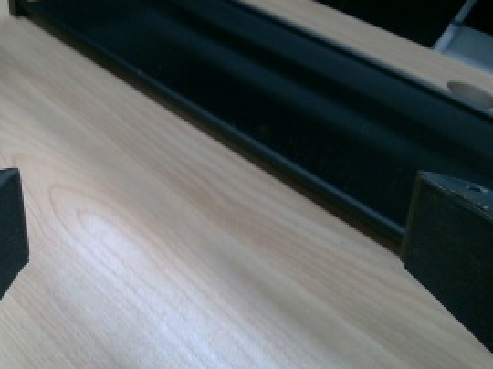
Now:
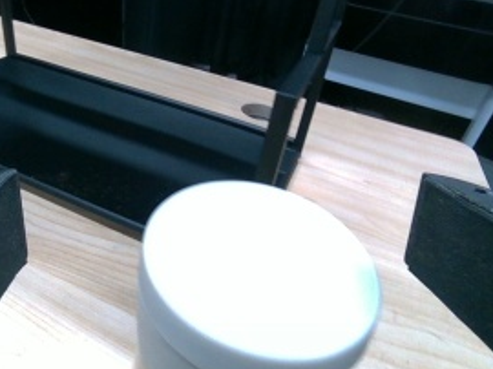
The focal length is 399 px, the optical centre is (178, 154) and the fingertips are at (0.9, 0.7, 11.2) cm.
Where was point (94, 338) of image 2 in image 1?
out of view
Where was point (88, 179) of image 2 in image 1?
[295, 142]
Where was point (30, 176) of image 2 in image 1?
[226, 122]
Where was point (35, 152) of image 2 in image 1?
[222, 92]
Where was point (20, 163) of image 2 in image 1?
[210, 103]
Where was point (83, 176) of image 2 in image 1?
[287, 136]
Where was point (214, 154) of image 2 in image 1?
[439, 136]
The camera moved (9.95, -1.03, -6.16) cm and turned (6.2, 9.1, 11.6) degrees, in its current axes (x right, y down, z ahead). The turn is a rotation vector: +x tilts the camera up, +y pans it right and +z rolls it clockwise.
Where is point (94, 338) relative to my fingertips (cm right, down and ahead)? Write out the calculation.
Match in image 1: out of view, so can't triangulate
Estimated depth ≈ 20.8 cm
Right of the camera = (x − centre x) × depth ÷ focal length = (94 − 178) × 20.8 ÷ 399 = -4.4 cm
Down from the camera = (y − centre y) × depth ÷ focal length = (338 − 154) × 20.8 ÷ 399 = 9.6 cm
From the fingertips = (right, down, depth) − fingertips = (-4.4, 9.6, 20.8) − (0.9, 0.7, 11.2) = (-5.3, 8.9, 9.6) cm
Between the fingers? no
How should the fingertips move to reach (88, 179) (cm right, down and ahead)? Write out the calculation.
Match in image 1: (295, 142)
Lens distortion: small
Corrected for the turn = (295, 142) rotated by (-6.2, -9.1, -11.6) degrees = (229, 168)
Disparity in x = 229 − 88 = 141 px
Pixels from centre = 229 − 178 = 51 px
Depth = (focal length × move right − pixels from centre × move ahead) ÷ disparity = (399 × 9.95 − 51 × (-6.16)) ÷ 141 = (3970.05 − (-314.16)) ÷ 141 = 4284.21 ÷ 141 = 30.4 cm
Right of the camera = (x − centre x) × depth ÷ focal length = (88 − 178) × 30.4 ÷ 399 = -6.9 cm
Down from the camera = (y − centre y) × depth ÷ focal length = (179 − 154) × 30.4 ÷ 399 = 1.9 cm
From the fingertips = (right, down, depth) − fingertips = (-6.9, 1.9, 30.4) − (0.9, 0.7, 11.2) = (-7.8, 1.2, 19.2) cm
Between the fingers? no
